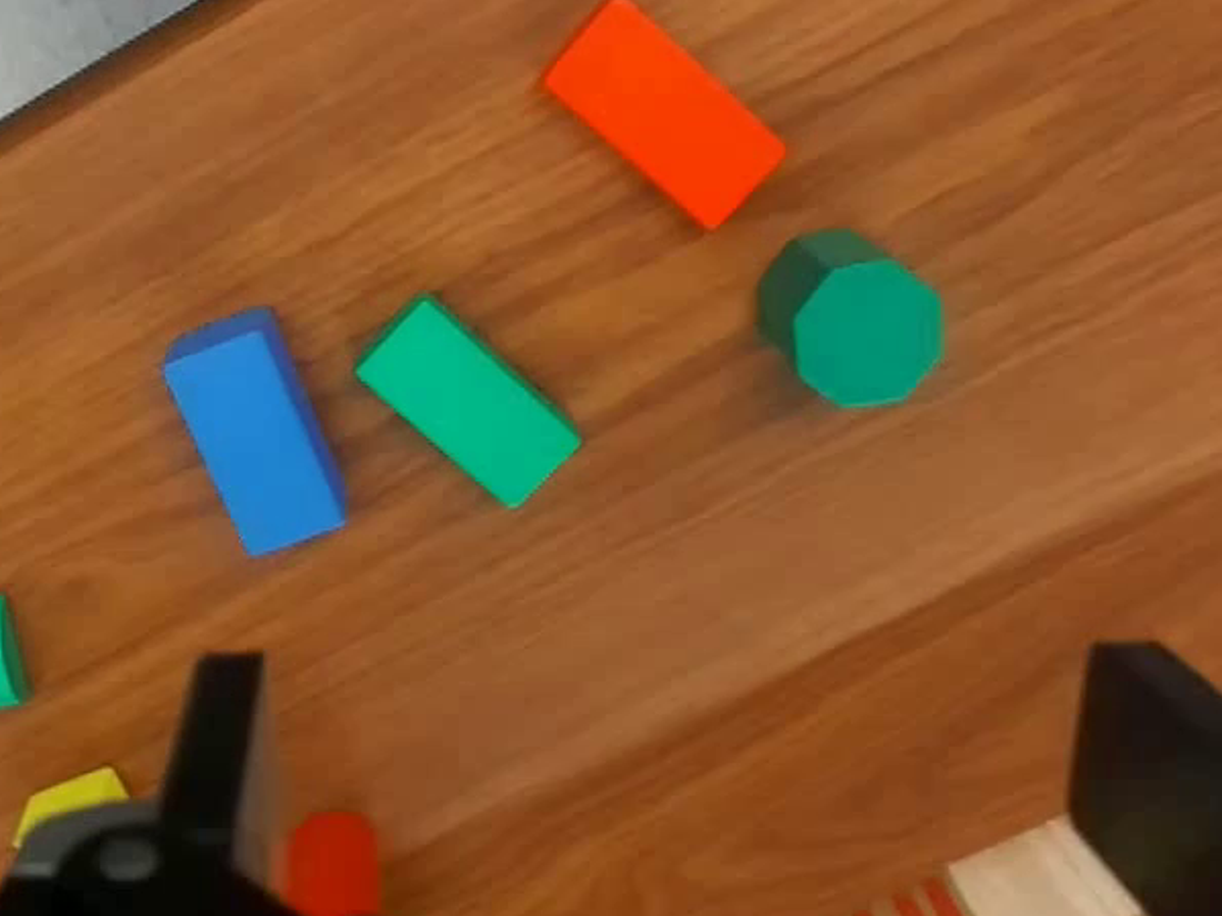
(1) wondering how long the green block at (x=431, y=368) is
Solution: 60 mm
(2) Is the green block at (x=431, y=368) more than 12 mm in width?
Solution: yes
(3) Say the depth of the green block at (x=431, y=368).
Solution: 403 mm
